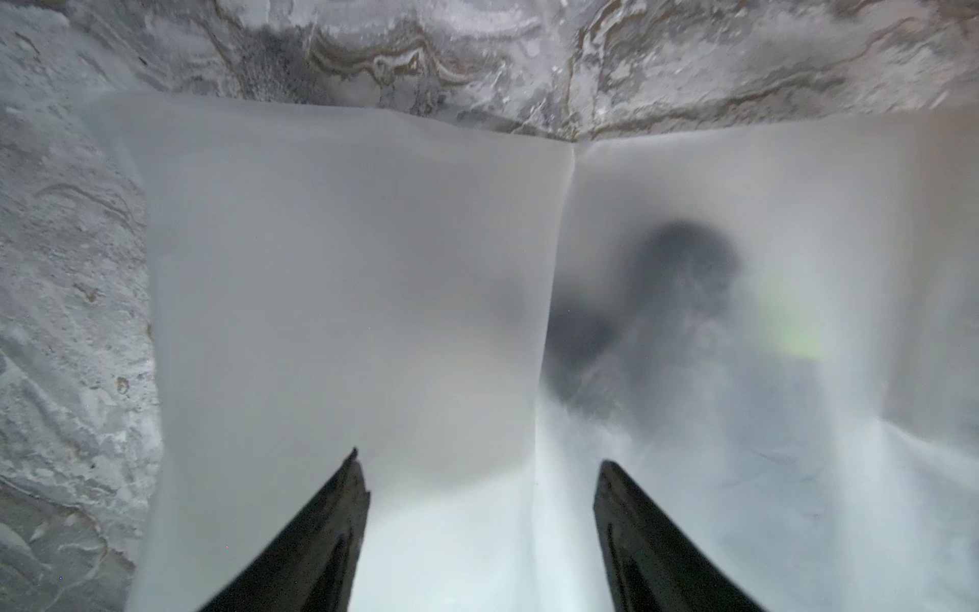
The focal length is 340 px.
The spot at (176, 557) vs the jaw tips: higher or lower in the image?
lower
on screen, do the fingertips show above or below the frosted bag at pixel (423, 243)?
below
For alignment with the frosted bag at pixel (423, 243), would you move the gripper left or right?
left
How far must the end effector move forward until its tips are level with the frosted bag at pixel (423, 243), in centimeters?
9.2
